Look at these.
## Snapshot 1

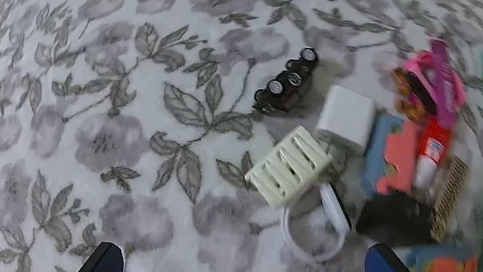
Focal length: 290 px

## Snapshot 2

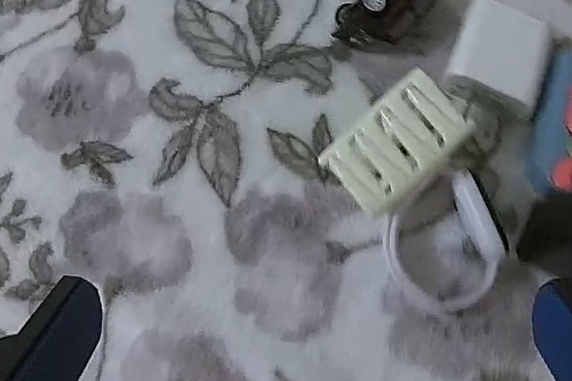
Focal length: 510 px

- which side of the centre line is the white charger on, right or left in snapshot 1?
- Right.
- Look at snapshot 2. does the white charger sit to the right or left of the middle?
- Right.
